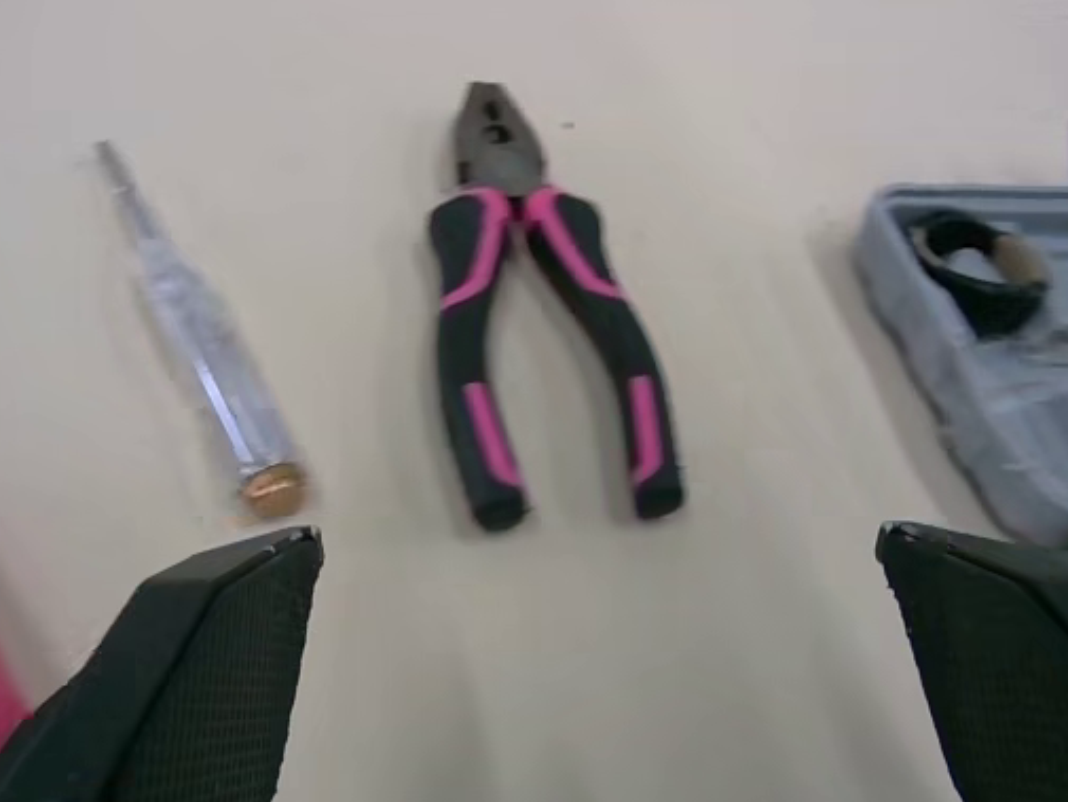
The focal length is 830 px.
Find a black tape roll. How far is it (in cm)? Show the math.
Pixel: (995, 307)
Edges: (940, 210), (1028, 319)
Span in the image = √((1028 - 940)² + (319 - 210)²) = 140 px
Physical span ≈ 4.3 cm
Distance = focal length · physical span / span in the image = 830 · 4.3 / 140 = 25.5 cm
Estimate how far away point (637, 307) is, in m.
0.233
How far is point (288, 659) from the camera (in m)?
0.093
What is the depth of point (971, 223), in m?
0.252
